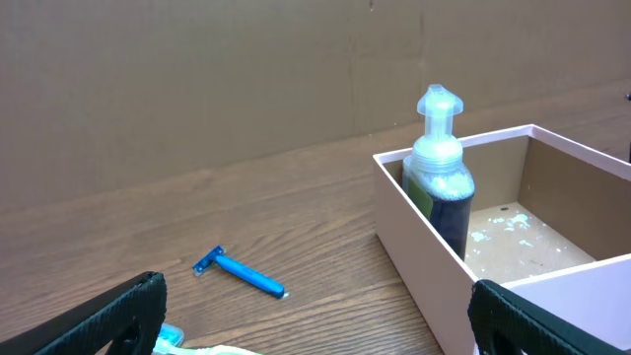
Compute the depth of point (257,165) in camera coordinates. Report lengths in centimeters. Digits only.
58.8
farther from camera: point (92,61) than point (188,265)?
yes
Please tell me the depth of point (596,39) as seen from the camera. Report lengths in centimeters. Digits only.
69.4
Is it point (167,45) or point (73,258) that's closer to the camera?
point (73,258)
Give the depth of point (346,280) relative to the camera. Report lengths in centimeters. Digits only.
32.3
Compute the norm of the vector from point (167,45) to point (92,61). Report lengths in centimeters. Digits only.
11.2
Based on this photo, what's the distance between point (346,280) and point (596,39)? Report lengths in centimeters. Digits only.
80.2
